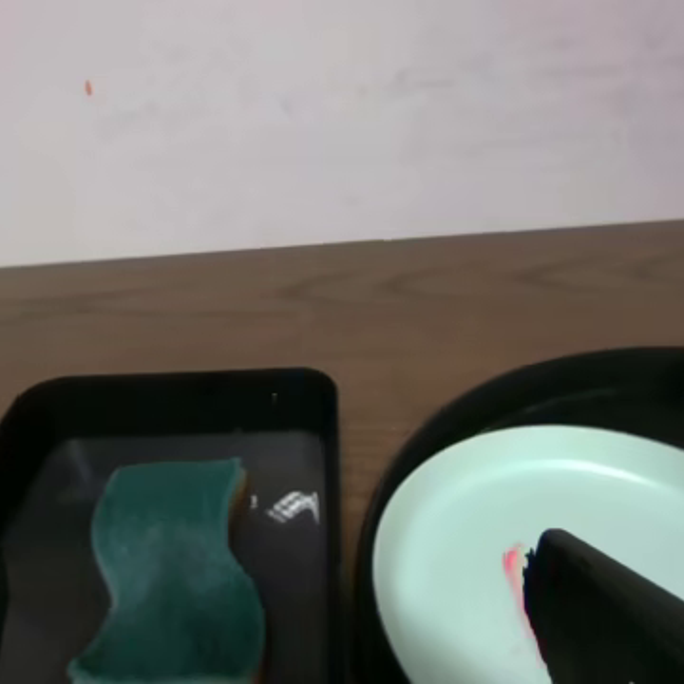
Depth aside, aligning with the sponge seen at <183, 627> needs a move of 3.1 cm to the left and 12.9 cm down.
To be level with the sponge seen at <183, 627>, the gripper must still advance 9.3 cm.
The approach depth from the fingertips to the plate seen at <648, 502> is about 15.9 cm.
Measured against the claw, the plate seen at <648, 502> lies right.
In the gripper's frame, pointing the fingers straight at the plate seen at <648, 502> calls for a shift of 18.4 cm to the right and 12.5 cm down.
